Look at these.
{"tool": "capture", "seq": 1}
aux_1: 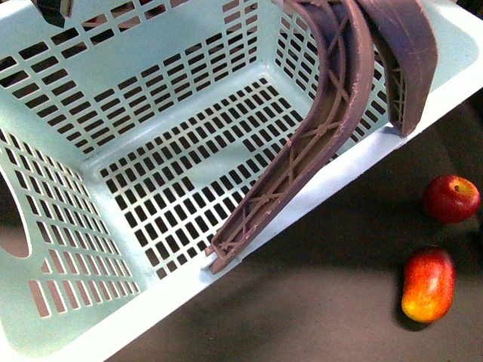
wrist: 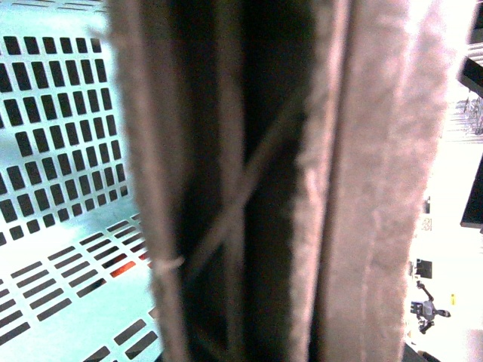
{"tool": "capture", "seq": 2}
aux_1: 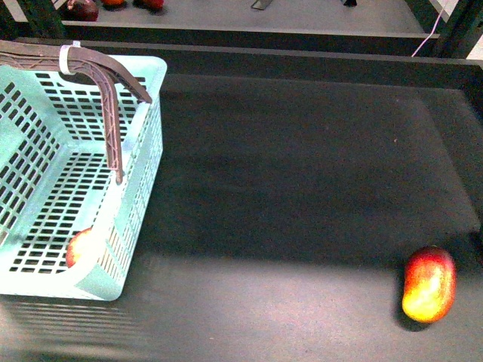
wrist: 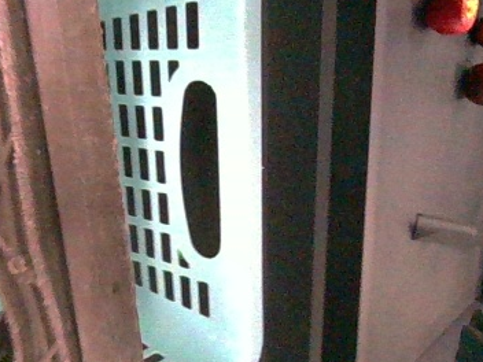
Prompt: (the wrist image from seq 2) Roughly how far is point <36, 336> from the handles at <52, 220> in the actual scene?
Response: About 2 centimetres.

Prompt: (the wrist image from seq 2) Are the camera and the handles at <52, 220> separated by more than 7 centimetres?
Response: Yes.

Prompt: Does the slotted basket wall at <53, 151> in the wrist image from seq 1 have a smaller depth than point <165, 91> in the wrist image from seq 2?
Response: Yes.

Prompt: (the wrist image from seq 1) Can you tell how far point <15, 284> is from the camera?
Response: About 24 centimetres.

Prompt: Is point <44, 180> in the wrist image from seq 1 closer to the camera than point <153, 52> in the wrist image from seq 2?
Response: Yes.

